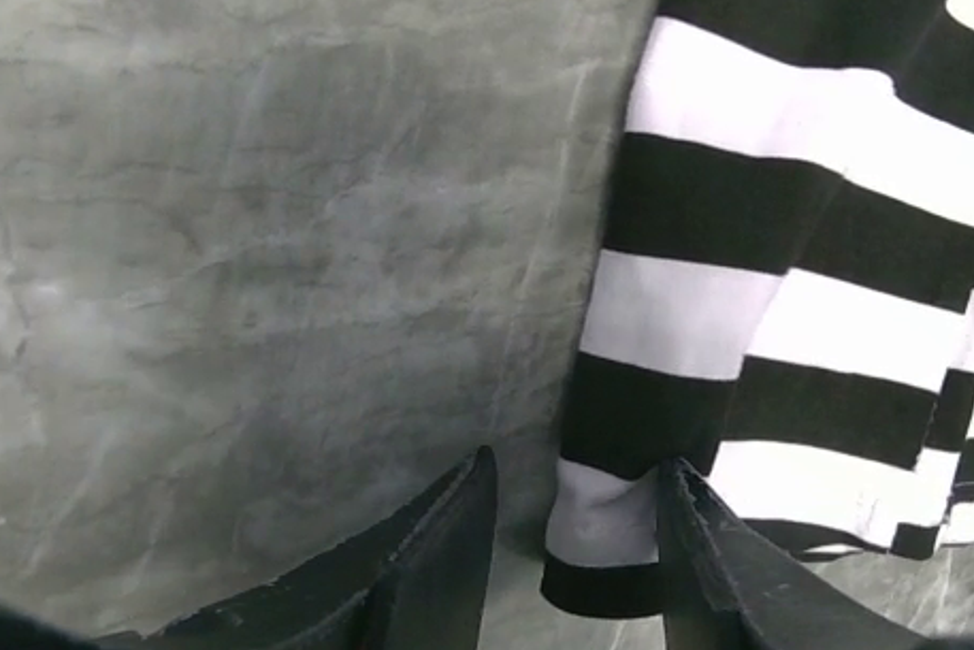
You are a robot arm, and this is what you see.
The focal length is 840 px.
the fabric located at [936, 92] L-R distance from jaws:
7.2 centimeters to the right.
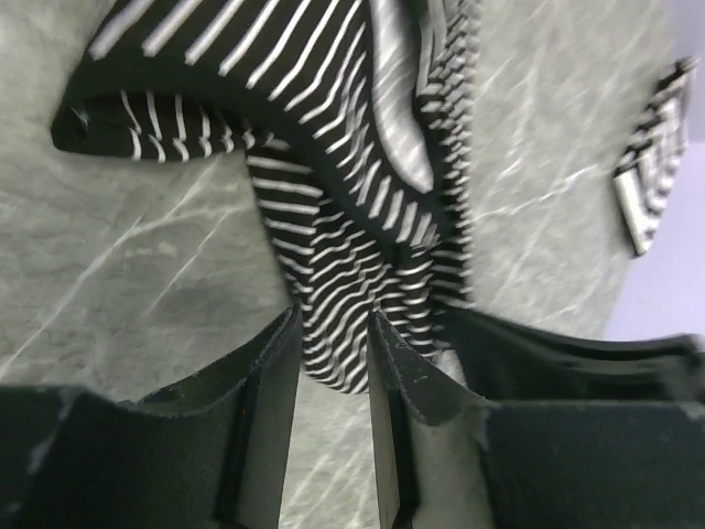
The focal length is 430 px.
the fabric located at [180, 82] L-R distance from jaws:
4.9 centimeters to the left.
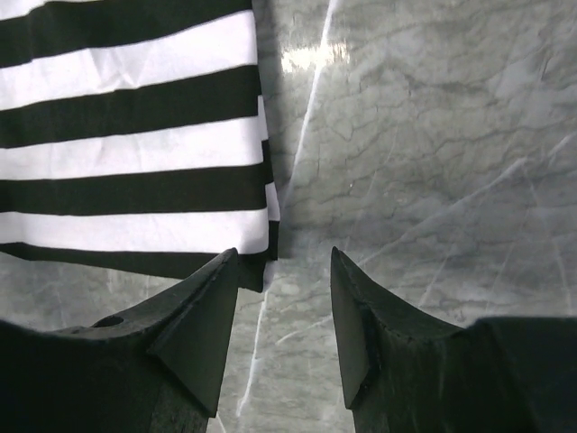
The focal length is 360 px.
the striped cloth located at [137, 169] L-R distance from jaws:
6.9 centimeters to the left.
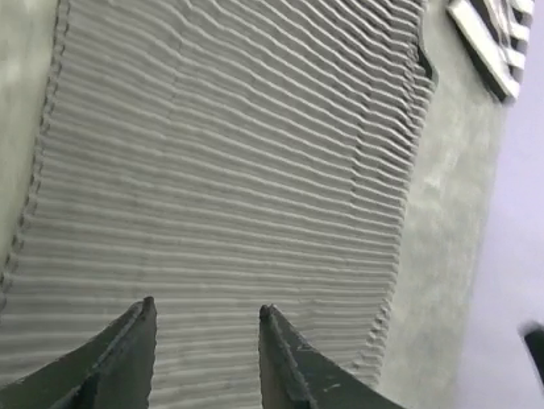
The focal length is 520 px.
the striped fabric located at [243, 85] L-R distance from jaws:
1.3 centimeters to the right.
